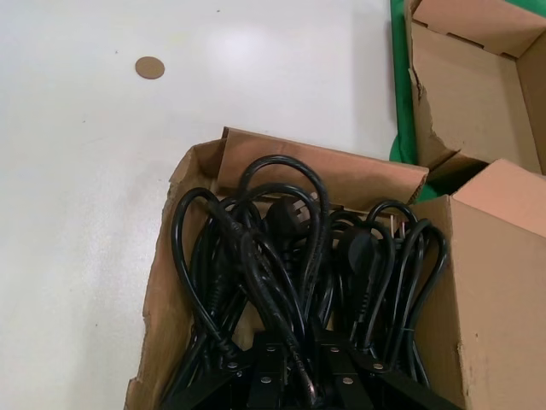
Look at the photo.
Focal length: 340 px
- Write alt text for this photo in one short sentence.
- A robot gripper reaches over an open cardboard box of black power cables on a white surface.
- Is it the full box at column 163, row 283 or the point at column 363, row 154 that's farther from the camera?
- Between the full box at column 163, row 283 and the point at column 363, row 154, the object deeper in the scene is the point at column 363, row 154.
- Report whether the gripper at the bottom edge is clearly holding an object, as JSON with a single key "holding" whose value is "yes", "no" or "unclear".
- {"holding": "unclear"}
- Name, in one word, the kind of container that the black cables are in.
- Box
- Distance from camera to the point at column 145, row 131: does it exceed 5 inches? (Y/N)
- Y
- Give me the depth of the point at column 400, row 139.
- The point at column 400, row 139 is at a depth of 14.0 inches.
